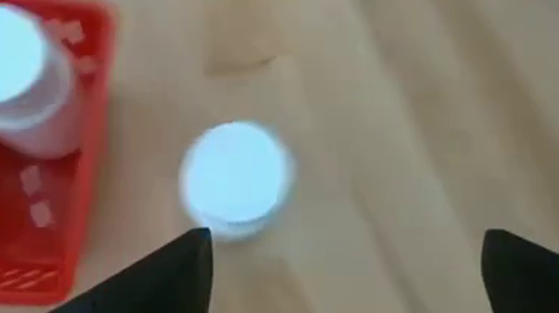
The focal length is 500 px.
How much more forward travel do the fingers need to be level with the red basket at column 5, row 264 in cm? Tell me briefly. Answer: 8.9 centimetres ahead.
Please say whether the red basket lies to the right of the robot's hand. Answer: no
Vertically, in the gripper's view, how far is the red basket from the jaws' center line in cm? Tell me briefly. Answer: Shift 5.9 centimetres down to line up.
